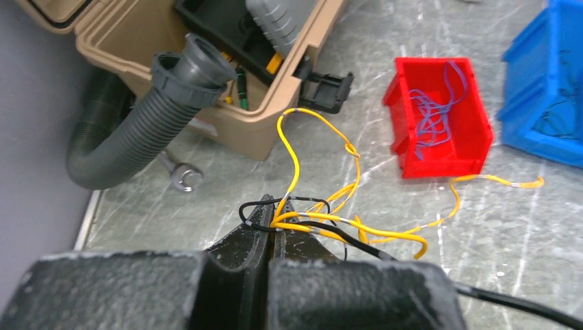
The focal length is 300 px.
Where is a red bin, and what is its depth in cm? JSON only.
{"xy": [419, 161], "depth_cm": 42.9}
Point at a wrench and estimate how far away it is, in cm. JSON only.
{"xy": [183, 171], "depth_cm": 44.8}
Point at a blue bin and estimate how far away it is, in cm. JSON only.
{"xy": [549, 64], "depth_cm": 41.7}
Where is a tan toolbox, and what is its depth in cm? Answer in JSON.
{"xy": [124, 29], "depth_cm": 35.6}
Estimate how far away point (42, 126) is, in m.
0.37
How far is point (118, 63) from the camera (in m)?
0.32
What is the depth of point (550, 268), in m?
0.43
